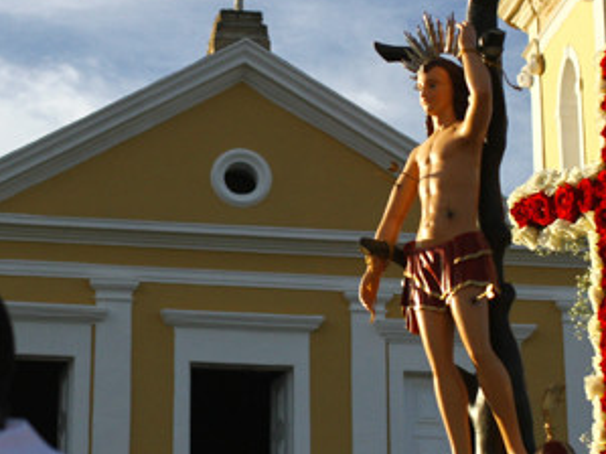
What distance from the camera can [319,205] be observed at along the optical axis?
17.9 metres

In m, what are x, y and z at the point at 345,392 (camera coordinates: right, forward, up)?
(0.41, 17.27, -1.59)

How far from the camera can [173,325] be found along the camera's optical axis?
56.4ft

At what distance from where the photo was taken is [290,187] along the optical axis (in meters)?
18.0

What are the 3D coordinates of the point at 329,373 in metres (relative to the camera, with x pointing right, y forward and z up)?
(0.25, 17.33, -1.42)

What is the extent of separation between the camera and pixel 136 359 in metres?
17.0

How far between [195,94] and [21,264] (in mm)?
2567

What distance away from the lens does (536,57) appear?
2100 centimetres

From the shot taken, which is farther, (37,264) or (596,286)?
(37,264)

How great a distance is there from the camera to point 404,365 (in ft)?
57.3

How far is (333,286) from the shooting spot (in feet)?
57.7

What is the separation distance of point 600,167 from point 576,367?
9253mm

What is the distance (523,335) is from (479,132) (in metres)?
10.1

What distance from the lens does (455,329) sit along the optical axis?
27.4 ft

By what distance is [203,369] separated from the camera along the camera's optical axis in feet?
57.0

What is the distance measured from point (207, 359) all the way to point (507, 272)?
3086 millimetres

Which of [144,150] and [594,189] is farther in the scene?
[144,150]

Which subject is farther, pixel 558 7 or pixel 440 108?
pixel 558 7

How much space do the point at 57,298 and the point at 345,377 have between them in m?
2.88

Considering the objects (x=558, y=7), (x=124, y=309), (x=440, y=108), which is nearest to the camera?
(x=440, y=108)

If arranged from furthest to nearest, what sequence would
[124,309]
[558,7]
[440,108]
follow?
1. [558,7]
2. [124,309]
3. [440,108]

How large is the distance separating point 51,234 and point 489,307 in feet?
32.4

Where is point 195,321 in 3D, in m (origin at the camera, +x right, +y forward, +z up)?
(-1.04, 17.21, -0.91)
